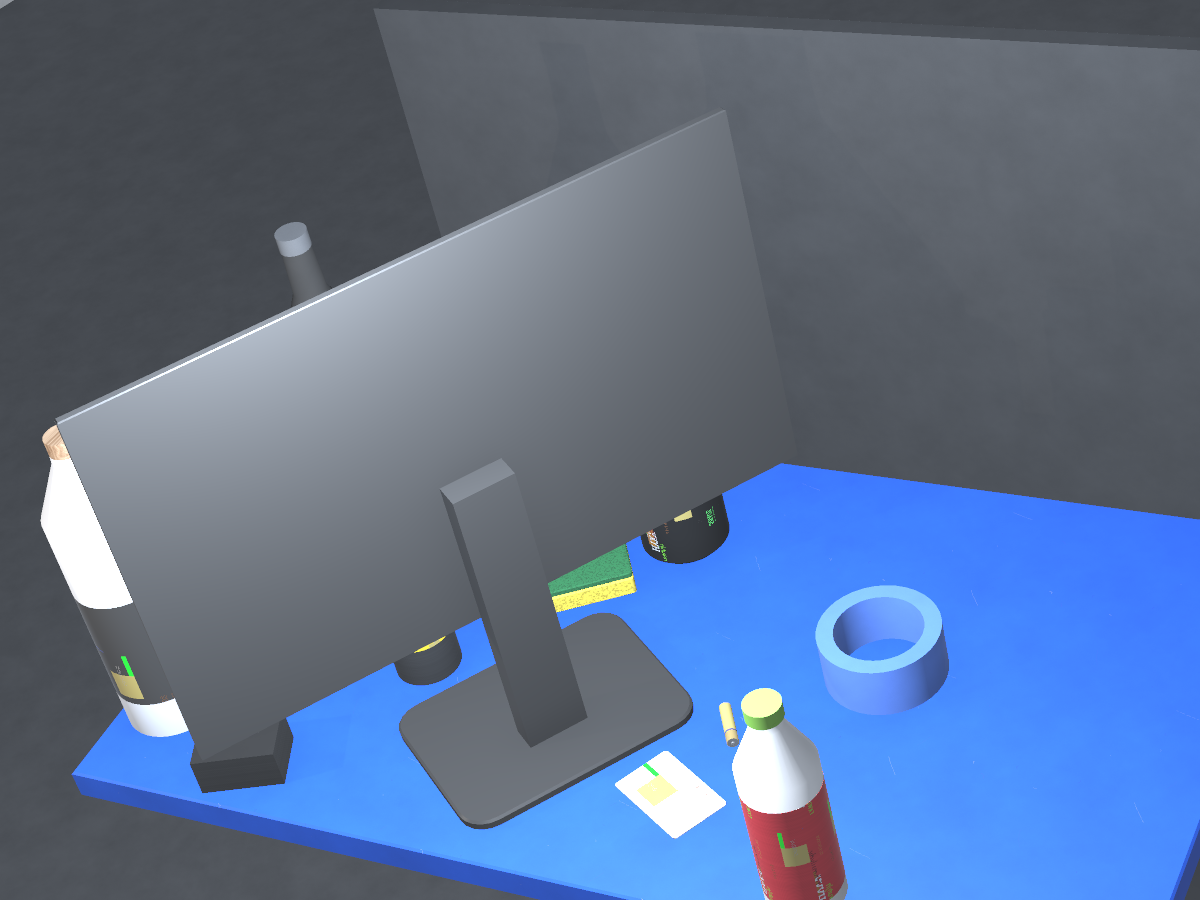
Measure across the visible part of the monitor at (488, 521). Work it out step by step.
True size ≈ 55.5 cm
Edge pixels: (164, 674), (782, 384)
Apparent size = √((782 - 164)² + (674 - 384)²) = 683 px
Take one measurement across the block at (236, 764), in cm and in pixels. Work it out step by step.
True size ≈ 8.3 cm
Edge pixels: (195, 776), (290, 749)
Apparent size = √((290 - 195)² + (776 - 749)²) = 99 px
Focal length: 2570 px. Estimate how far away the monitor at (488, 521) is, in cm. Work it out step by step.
Depth = focal length · true size / apparent size = 2570 · 55.5 / 683 = 208.8 cm
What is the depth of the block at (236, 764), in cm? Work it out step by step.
Depth = focal length · true size / apparent size = 2570 · 8.3 / 99 = 215.5 cm
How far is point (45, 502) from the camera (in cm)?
214.6
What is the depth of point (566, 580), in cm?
228.1
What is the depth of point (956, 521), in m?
2.27
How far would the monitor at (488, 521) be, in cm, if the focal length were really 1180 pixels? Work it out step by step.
Depth = focal length · true size / apparent size = 1180 · 55.5 / 683 = 95.9 cm
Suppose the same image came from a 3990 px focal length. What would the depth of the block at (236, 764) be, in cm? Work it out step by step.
Depth = focal length · true size / apparent size = 3990 · 8.3 / 99 = 334.5 cm
